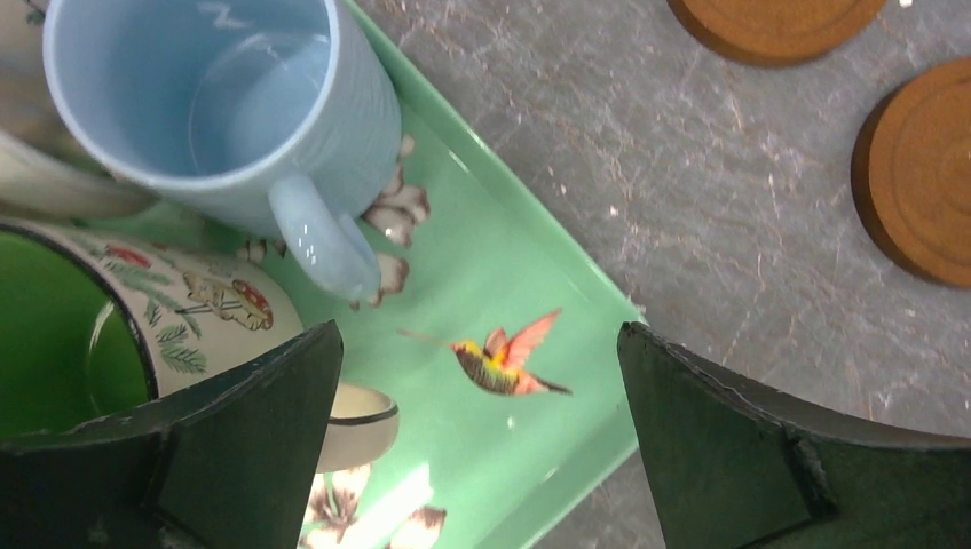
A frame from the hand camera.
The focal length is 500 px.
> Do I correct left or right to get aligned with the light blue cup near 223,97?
Left, no doubt.
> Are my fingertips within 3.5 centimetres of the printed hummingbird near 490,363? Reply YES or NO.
NO
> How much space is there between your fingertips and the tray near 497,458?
10.5 centimetres away.
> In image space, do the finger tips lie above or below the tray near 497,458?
In the image, the finger tips are above the tray near 497,458.
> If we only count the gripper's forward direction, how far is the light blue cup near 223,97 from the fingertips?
12.6 centimetres.
